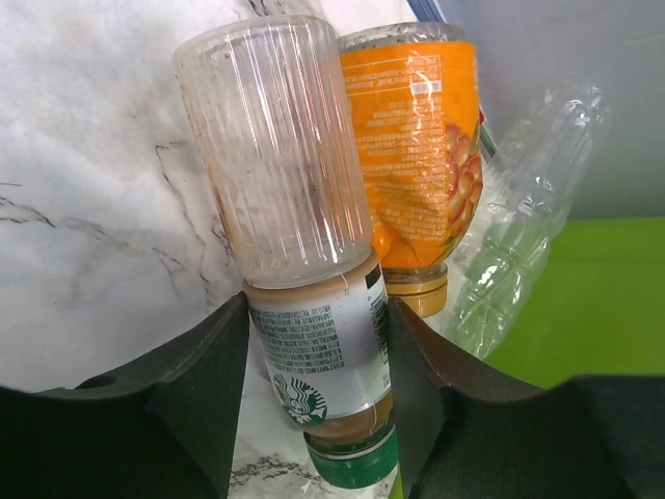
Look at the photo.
Q1. Tell me if the spot at pixel (244,439) is farther away than the spot at pixel (153,250). Return JSON.
A1. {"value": true}

Q2. Depth of the spot at pixel (297,94) from the viewer in inches? Return JSON.
A2. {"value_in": 4.3}

Q3. Could you check which is nearer to the camera, the spot at pixel (515,57) or the spot at pixel (158,192)? Return JSON.
A3. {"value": "spot at pixel (158,192)"}

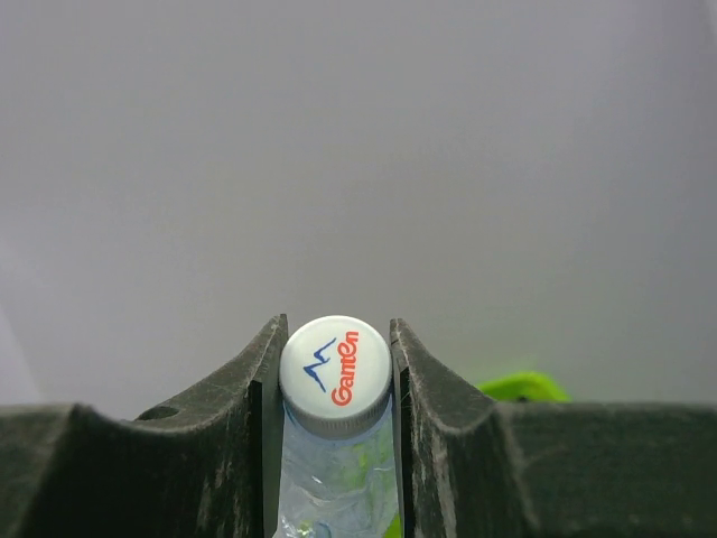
Q4. Tell me if the spot at pixel (326,474) is farther away than the spot at pixel (188,148). Return JSON.
A4. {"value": false}

Q5. Depth of the spot at pixel (342,174) from the viewer in inches? Return JSON.
A5. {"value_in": 24.7}

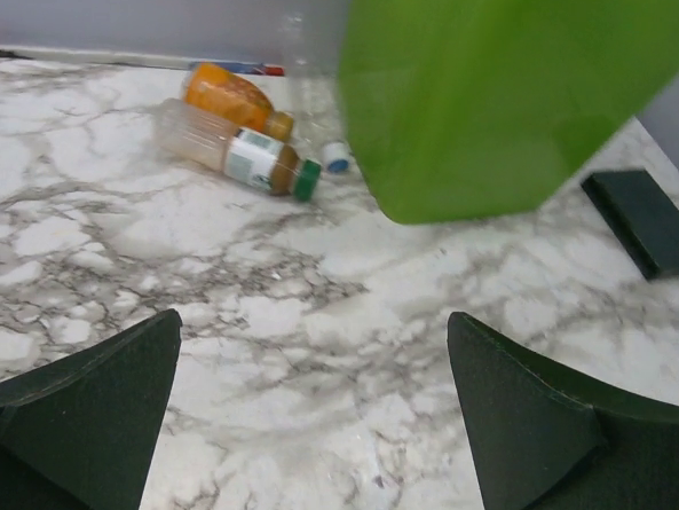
Q6. Tell me if the spot at pixel (499,216) is farther away than the spot at pixel (180,492). Return JSON.
A6. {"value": true}

Q7. Depth of the spot at pixel (418,149) from the viewer in inches? Return JSON.
A7. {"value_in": 16.3}

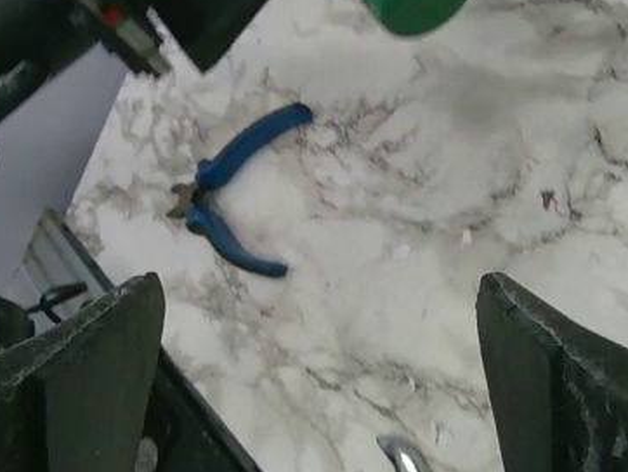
Q8. Tell me if the spot at pixel (134,61) is farther away than the spot at pixel (507,32). Return JSON.
A8. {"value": false}

Q9. Depth of the spot at pixel (366,176) from the viewer in inches? Return JSON.
A9. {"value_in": 15.7}

